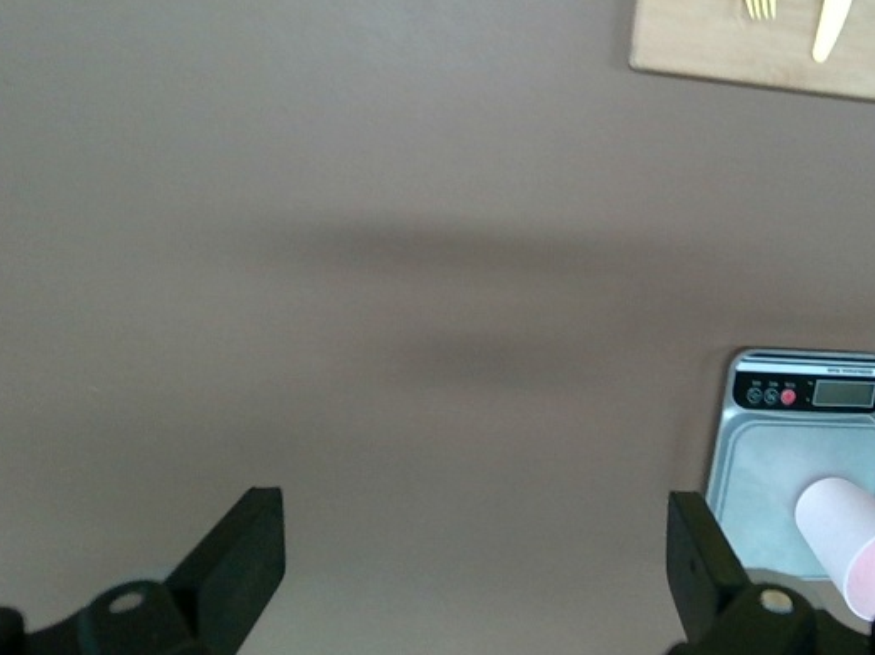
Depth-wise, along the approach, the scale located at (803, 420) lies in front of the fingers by 34.1 centimeters.
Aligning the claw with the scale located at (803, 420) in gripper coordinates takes 23.5 centimeters to the right and 9.6 centimeters down.
